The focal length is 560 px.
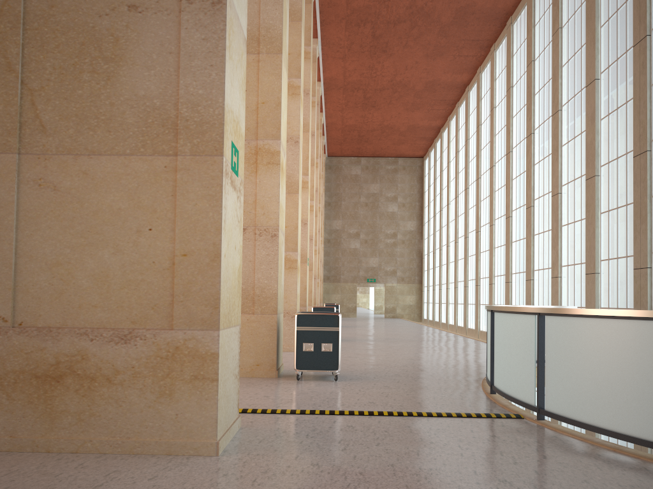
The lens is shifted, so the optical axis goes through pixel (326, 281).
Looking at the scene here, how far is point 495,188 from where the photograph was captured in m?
33.4

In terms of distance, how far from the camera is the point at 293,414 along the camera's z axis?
29.4 ft

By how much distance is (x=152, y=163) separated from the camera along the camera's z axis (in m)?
6.72

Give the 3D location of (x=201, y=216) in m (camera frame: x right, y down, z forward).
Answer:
(-1.48, -0.76, 6.67)

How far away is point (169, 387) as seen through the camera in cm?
660

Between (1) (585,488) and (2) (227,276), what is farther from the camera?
(2) (227,276)

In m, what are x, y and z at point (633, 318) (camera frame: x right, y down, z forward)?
(3.79, 0.46, 6.96)

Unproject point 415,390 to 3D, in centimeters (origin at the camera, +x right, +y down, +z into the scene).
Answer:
(183, 224, 1158)

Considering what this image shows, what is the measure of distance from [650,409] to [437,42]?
103 feet

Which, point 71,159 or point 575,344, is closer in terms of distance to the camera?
point 71,159

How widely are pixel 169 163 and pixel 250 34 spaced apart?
812cm

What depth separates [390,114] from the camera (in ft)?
154

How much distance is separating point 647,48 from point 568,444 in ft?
48.3

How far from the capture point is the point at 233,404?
7561 mm

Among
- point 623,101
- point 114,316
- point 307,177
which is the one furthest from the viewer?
point 307,177

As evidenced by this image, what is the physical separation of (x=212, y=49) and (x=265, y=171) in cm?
659

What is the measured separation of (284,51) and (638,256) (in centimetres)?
1215

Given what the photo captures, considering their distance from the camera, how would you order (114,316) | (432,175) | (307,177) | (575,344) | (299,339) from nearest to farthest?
1. (114,316)
2. (575,344)
3. (299,339)
4. (307,177)
5. (432,175)

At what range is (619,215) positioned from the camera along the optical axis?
18731 mm

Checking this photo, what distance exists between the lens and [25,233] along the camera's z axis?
22.1 ft

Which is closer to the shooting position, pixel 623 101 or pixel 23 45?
pixel 23 45

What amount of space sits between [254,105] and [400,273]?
4819cm

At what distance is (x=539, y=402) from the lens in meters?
8.72
